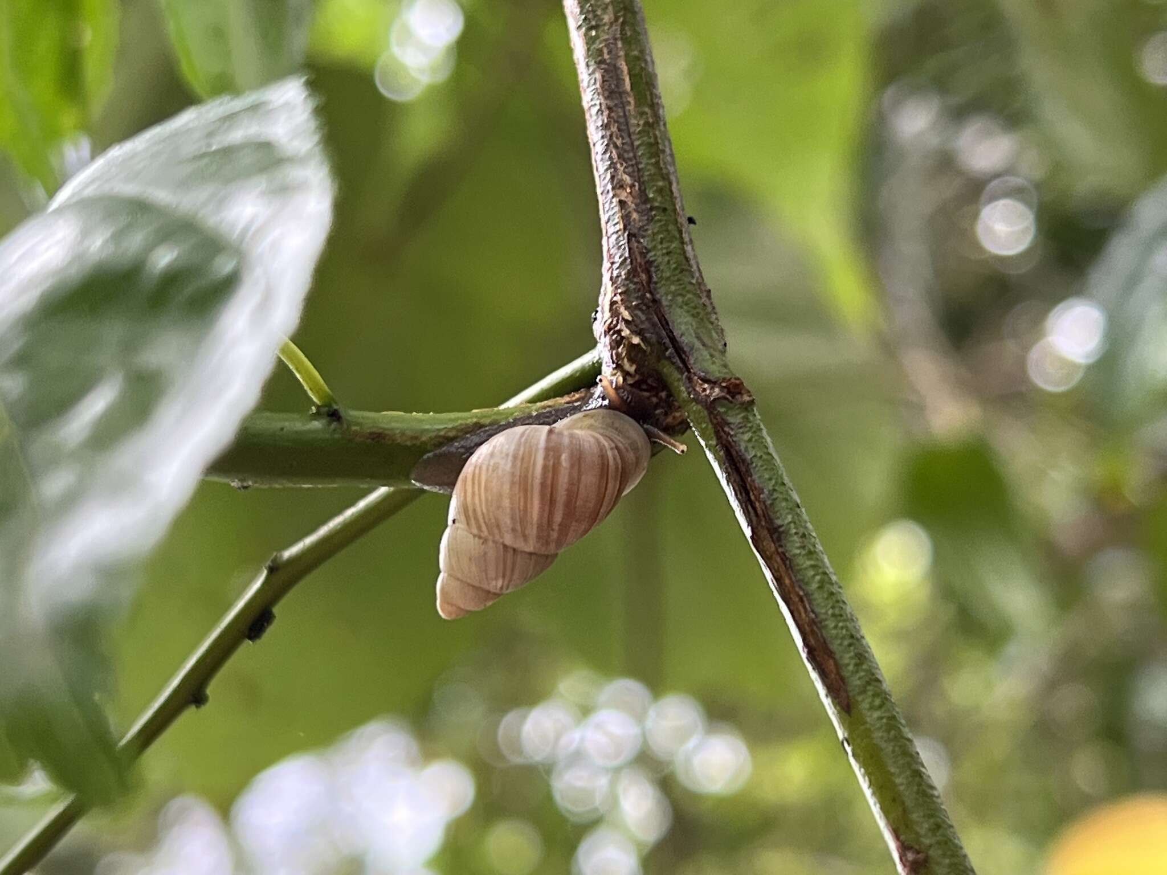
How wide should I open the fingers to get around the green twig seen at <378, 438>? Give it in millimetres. 6 millimetres
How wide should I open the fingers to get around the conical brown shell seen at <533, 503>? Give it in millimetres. 13 millimetres
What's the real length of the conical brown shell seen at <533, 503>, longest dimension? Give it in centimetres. 2.4 centimetres
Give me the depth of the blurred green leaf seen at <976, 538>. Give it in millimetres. 394 millimetres
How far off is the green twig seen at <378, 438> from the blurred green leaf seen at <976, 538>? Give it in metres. 0.277 metres
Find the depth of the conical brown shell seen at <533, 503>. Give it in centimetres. 15.2 centimetres
